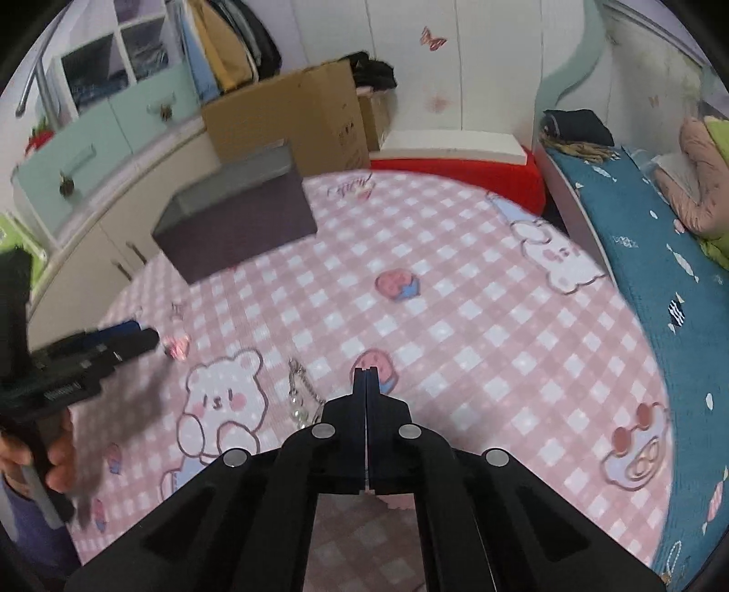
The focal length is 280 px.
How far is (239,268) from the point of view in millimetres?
239

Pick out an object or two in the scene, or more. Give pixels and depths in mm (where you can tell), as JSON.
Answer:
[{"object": "open grey rectangular metal tin", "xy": [237, 218], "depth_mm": 210}, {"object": "chain", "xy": [297, 414]}]

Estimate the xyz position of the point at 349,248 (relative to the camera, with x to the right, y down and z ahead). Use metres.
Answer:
(-0.013, -0.046, 0.226)

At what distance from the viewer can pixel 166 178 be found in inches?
25.60

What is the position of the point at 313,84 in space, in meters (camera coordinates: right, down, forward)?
(-0.139, -0.592, 0.574)

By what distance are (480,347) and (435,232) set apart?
0.354ft

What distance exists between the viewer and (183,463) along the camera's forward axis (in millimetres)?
135

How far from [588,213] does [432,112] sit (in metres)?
0.92

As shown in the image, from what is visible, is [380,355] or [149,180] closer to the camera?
[380,355]

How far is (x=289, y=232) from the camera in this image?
237mm

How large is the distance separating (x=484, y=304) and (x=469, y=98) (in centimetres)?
137.9

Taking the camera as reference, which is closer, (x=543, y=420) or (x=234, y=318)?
(x=543, y=420)

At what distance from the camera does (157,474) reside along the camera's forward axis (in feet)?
0.42

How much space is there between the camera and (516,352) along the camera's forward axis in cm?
14.7

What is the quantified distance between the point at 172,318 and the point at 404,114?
142.6 centimetres

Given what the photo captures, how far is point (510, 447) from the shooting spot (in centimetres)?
11.6

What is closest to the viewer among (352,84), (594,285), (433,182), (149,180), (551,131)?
(594,285)

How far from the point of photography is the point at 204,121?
0.69 metres
